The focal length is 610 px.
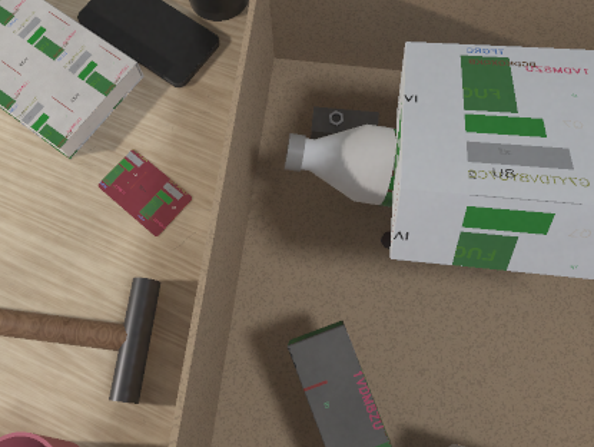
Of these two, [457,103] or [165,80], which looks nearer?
[457,103]

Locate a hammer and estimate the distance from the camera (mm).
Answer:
[27, 325], 556 mm

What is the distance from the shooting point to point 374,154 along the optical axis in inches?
18.71

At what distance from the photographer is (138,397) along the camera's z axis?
54.7 cm

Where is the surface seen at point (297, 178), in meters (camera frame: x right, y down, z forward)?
(0.000, -0.046, 0.618)

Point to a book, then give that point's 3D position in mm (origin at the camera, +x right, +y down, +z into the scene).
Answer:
[45, 69], at (-264, -161, 626)

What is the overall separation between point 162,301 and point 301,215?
0.158 m

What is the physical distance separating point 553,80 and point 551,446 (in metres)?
0.316

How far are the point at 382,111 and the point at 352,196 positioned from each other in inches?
6.88

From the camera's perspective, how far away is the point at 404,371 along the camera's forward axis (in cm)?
56.5

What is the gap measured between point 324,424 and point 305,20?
0.364 m

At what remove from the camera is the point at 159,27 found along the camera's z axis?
66.3 cm

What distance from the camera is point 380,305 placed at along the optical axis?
582mm

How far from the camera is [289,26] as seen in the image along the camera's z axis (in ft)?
1.959

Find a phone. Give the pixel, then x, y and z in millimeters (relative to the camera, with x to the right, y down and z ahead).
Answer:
(149,30), at (-162, -212, 662)

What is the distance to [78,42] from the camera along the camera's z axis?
0.635 m

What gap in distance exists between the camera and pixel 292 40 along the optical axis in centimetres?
62.1

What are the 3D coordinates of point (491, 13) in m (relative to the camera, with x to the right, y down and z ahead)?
(0.171, -0.185, 0.542)
